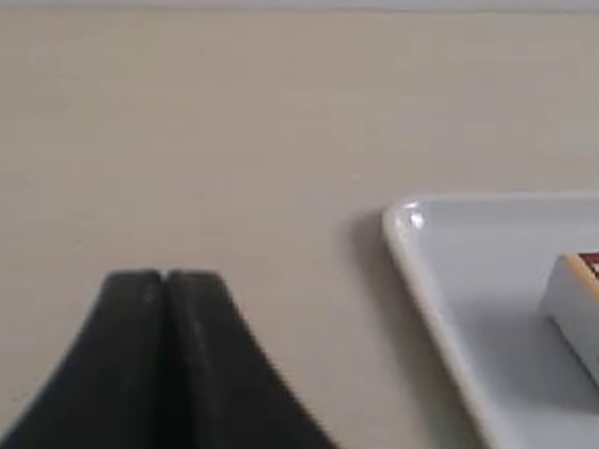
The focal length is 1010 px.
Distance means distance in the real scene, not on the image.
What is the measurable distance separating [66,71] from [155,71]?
0.055 metres

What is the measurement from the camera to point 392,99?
0.616m

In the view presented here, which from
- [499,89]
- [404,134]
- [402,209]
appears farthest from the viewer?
[499,89]

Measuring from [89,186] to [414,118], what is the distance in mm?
201

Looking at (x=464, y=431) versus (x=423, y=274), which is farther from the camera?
(x=423, y=274)

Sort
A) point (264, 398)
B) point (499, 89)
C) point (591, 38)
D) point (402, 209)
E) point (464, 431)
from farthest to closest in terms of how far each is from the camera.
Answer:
point (591, 38) > point (499, 89) > point (402, 209) > point (464, 431) > point (264, 398)

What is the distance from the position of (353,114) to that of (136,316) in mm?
502

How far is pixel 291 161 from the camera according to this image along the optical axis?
21.58 inches

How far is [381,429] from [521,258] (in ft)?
0.445

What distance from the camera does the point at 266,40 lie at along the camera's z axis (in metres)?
0.666

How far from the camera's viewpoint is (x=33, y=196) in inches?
19.46

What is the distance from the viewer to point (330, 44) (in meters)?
0.670

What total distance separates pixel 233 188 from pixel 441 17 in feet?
0.899

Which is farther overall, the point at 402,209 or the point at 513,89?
the point at 513,89

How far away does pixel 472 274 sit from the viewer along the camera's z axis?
48.6cm

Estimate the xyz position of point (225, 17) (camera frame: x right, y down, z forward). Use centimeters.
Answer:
(-5.0, -14.2, 68.9)

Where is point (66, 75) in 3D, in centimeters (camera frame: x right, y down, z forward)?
(-14.0, -8.9, 59.7)

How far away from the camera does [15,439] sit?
0.081 meters

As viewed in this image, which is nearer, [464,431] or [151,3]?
[464,431]

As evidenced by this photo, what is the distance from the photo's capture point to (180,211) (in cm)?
50.0

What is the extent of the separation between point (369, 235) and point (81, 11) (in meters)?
0.289

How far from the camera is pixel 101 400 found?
87mm

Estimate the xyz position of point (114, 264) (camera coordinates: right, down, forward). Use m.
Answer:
(-0.084, 0.019, 0.461)
